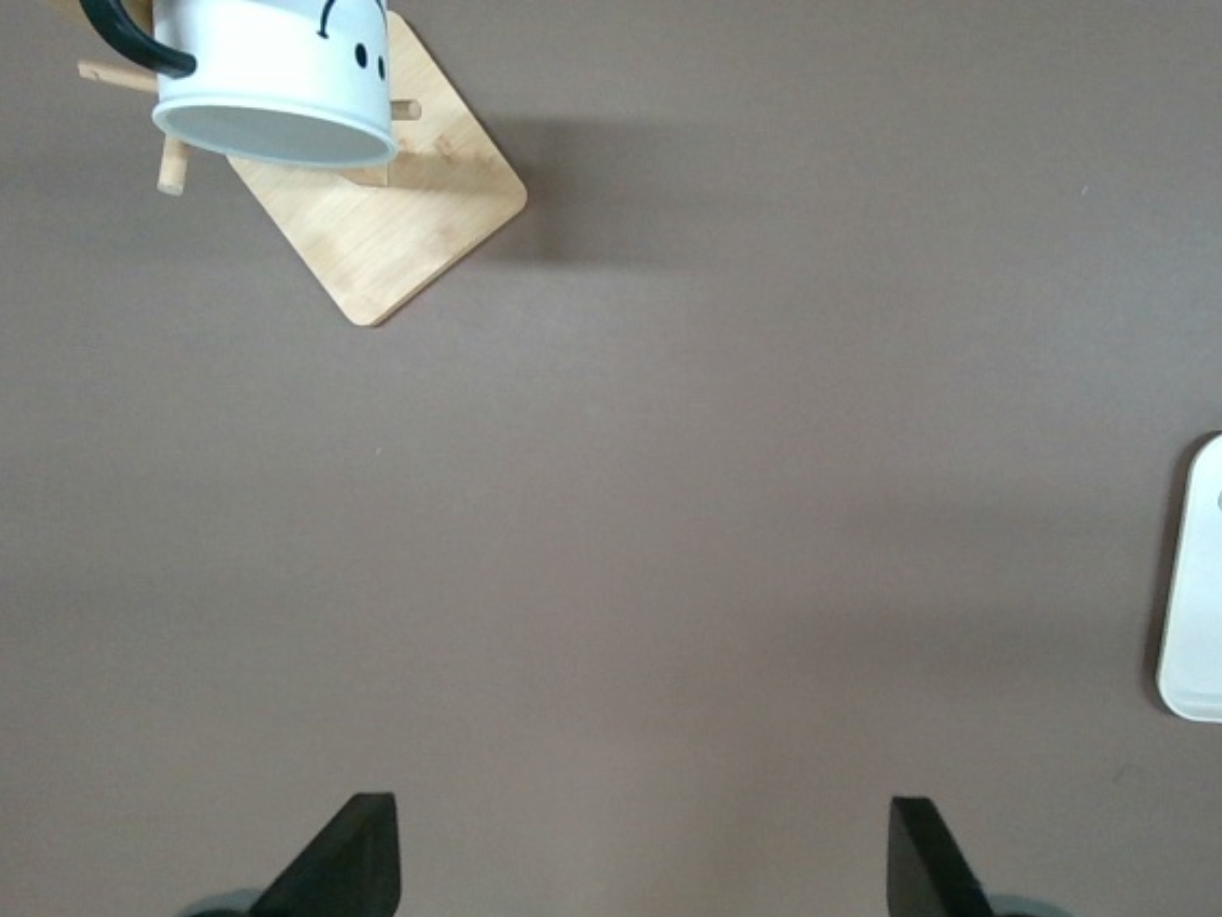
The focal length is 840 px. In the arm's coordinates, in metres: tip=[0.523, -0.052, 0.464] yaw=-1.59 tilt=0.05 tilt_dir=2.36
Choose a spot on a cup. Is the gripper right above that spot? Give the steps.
Cup: pixel (270, 80)
Going straight down, the gripper lands at: (704, 530)
Offset right in the picture: about -0.156 m
Offset up in the picture: about 0.217 m
Picture right, in the arm's axes = (cos(yaw), sin(yaw)) = (cos(-1.59), sin(-1.59)) = (-0.019, -1.000)
Picture up, in the arm's axes = (-sin(yaw), cos(yaw)) = (1.000, -0.019)
Move = offset right * picture right + offset up * picture up = -0.156 * (-0.019, -1.000) + 0.217 * (1.000, -0.019) = (0.220, 0.152) m
Goal = tip + move = (0.523, -0.052) + (0.220, 0.152) = (0.743, 0.100) m
Distance to move = sqrt(0.220^2 + 0.152^2) = 0.267 m
Lined up (within 0.02 m)? 0.267 >= 0.02, so no
